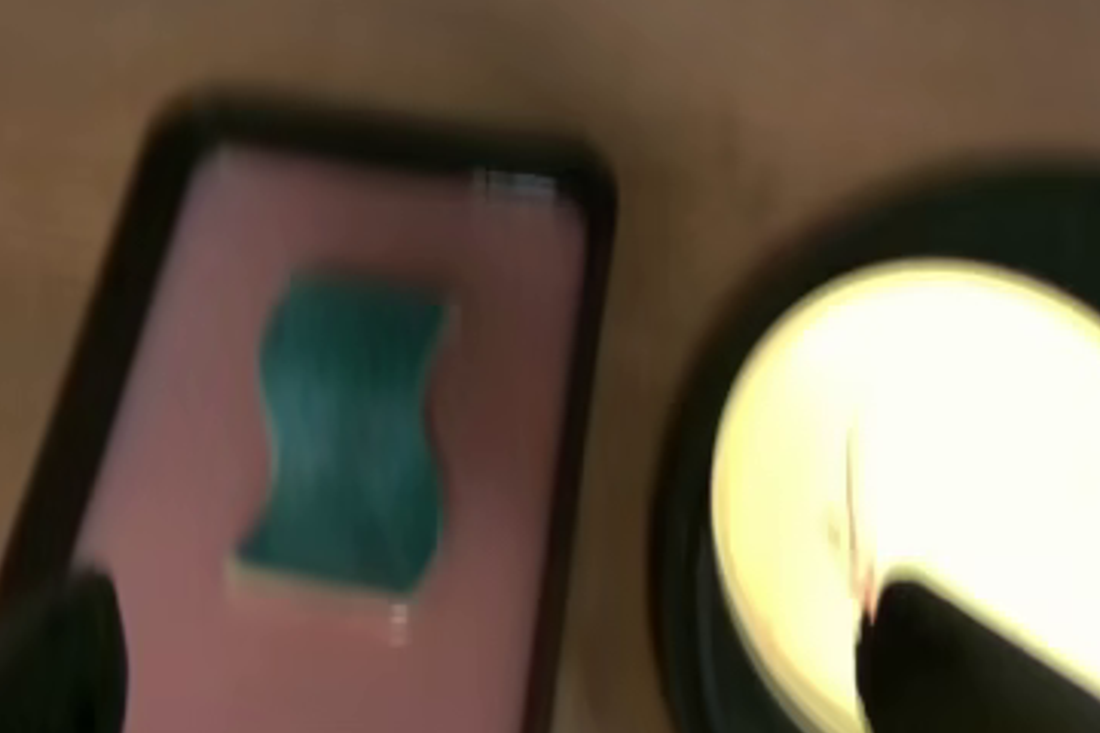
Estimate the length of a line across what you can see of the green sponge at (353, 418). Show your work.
Actual size ≈ 11.0 cm
Endpoints: (333, 587), (370, 281)
Size in the image = √((370 - 333)² + (587 - 281)²) = 308 px
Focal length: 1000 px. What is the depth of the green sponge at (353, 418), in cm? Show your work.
Depth = focal length · actual size / size in the image = 1000 · 11.0 / 308 = 35.7 cm
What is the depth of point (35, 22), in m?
0.458
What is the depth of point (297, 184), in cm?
42.0
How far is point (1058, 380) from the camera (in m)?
0.377
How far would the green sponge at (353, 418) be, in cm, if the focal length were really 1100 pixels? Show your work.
Depth = focal length · actual size / size in the image = 1100 · 11.0 / 308 = 39.3 cm
